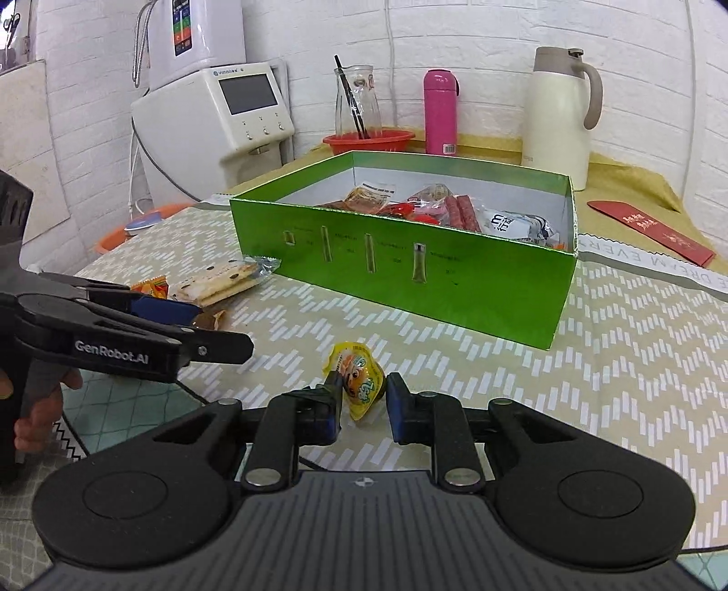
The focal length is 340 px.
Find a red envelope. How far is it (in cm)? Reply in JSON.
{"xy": [630, 216], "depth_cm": 37.7}
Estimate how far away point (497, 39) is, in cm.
49.1
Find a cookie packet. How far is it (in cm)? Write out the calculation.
Location: (352, 360)
Edges: (335, 344), (373, 403)
Size in the image = √((373 - 335)² + (403 - 344)²) = 70 px
Real size ≈ 3.0 cm
Depth = focal length · real size / size in the image = 340 · 3.0 / 70 = 14.6 cm
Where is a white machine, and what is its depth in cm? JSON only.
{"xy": [213, 128], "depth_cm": 62.8}
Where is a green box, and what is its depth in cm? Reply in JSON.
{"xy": [478, 282], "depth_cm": 19.2}
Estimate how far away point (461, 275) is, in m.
0.196
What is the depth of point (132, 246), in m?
0.405
